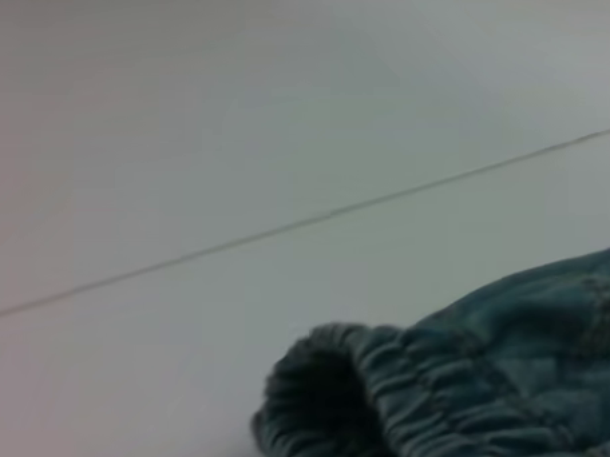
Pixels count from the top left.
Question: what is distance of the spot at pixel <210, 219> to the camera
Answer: 425 millimetres

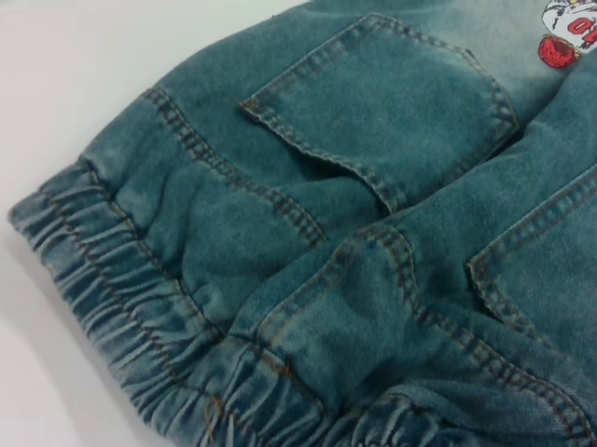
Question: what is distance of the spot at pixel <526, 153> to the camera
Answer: 292 millimetres

